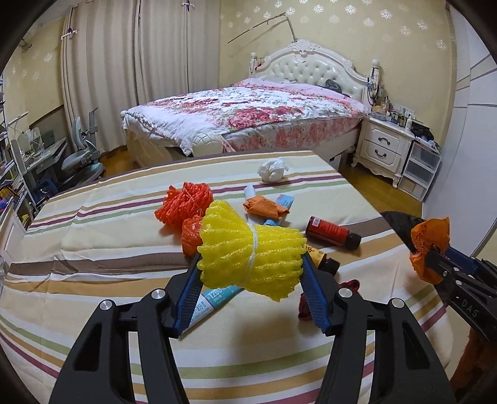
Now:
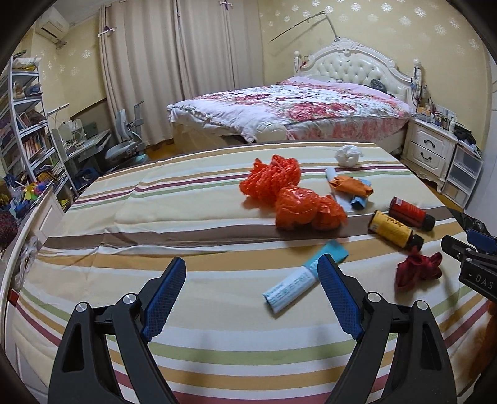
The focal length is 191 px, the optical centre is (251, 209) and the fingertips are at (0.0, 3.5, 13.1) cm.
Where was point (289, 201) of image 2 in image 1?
[187, 235]
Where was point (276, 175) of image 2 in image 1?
[183, 205]
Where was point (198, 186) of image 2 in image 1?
[127, 211]
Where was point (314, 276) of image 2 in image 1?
[211, 304]
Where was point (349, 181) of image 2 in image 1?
[261, 203]
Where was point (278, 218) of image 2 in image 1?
[183, 248]
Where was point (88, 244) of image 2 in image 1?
[43, 270]
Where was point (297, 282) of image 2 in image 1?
[195, 310]
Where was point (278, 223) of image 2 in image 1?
[185, 252]
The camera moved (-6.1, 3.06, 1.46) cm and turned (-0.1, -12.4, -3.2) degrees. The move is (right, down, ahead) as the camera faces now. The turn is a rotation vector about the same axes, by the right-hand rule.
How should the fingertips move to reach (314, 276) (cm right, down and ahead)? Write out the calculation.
Same point in image 1: (211, 304)
Lens distortion: too large to triangulate
Depth by eye ≈ 15.0 cm
Right of the camera ≈ 5.4 cm
Down from the camera ≈ 5.7 cm
From the fingertips = (right, down, depth) - fingertips = (5.4, 5.7, 15.0) - (0.0, 3.5, 13.1) = (5.4, 2.2, 1.9) cm
Between the fingers? no
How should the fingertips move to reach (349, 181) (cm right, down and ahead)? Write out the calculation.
Same point in image 1: (261, 203)
Lens distortion: too large to triangulate
Depth by eye ≈ 21.8 cm
Right of the camera ≈ 12.6 cm
Down from the camera ≈ -3.6 cm
From the fingertips = (right, down, depth) - fingertips = (12.6, -3.6, 21.8) - (0.0, 3.5, 13.1) = (12.6, -7.1, 8.7) cm
Between the fingers? no
